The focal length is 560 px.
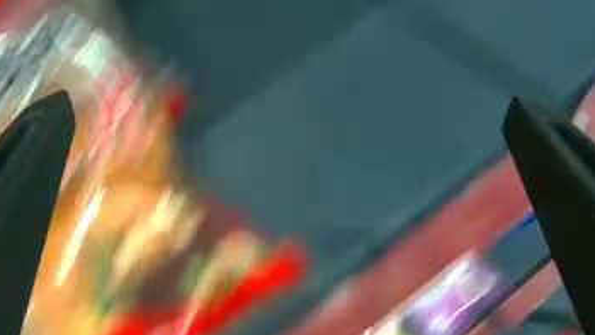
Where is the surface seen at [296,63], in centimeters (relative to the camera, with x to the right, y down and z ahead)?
(-0.1, -7.1, 38.4)

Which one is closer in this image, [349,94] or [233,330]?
[233,330]

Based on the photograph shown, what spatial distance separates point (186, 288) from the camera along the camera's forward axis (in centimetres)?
27.4

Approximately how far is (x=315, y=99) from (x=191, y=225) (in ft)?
0.436

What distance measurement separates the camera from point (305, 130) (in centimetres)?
35.5

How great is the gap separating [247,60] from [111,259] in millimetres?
186

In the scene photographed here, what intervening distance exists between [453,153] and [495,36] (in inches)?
3.55

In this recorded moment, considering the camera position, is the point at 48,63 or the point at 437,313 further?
the point at 437,313

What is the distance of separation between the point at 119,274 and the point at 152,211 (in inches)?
1.30

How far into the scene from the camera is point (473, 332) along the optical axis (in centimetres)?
67.2

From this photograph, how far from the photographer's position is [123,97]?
0.277 meters

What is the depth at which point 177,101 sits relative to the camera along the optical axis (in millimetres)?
384

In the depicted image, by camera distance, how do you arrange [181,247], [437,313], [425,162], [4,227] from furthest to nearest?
[437,313] > [425,162] > [181,247] > [4,227]

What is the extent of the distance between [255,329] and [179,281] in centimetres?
5.2

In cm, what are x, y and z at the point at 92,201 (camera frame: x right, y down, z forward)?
(-9.8, 1.7, 26.2)

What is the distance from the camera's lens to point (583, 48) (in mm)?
342

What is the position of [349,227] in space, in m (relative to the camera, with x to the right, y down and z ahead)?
(0.028, 0.033, 0.316)

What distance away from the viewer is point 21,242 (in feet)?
0.310

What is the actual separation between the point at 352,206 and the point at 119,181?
0.129m

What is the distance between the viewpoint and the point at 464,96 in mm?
344

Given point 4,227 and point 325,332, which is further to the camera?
point 325,332

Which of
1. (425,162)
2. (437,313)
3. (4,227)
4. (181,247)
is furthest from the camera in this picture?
(437,313)

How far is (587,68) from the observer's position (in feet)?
1.099
